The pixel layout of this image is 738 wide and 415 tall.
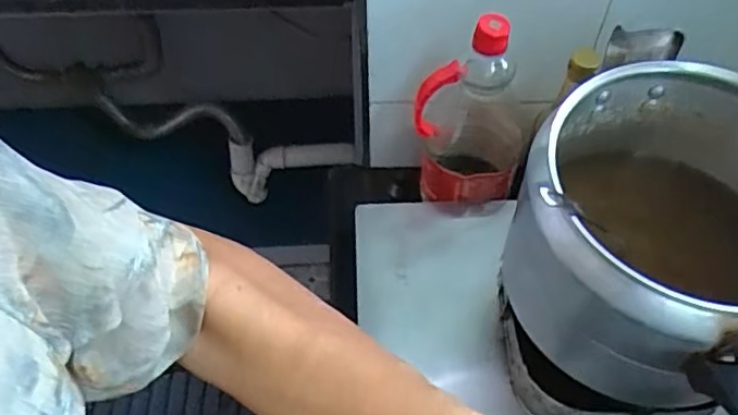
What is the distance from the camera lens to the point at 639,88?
547 millimetres

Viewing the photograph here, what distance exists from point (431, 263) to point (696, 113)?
462 mm

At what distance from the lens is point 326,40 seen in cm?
124.3

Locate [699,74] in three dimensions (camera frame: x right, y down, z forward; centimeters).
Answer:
(27.2, -10.9, 51.8)

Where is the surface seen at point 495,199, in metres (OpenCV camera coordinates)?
(0.147, -0.009, 0.738)

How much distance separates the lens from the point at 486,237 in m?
0.899

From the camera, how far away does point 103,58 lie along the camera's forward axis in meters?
1.437

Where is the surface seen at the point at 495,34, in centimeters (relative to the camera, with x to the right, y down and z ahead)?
(12.1, -16.5, 61.1)

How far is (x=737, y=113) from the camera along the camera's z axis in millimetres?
534

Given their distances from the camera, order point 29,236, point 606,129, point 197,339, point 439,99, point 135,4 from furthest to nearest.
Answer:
point 135,4 → point 439,99 → point 606,129 → point 197,339 → point 29,236

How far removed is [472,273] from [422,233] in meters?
0.094

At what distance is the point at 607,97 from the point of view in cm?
55.4

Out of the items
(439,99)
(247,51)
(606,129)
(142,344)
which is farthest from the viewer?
(247,51)

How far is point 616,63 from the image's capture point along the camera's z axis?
530 millimetres

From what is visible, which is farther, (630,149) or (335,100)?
(335,100)

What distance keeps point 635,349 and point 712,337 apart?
0.056 meters

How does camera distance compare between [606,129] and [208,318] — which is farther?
[606,129]

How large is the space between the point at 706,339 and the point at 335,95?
143.1cm

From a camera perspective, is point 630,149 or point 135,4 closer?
point 630,149

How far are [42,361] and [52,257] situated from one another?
0.133 ft

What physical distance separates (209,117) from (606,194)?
1.040m

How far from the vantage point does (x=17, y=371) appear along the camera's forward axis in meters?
0.242

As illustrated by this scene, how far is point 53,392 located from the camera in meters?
0.263
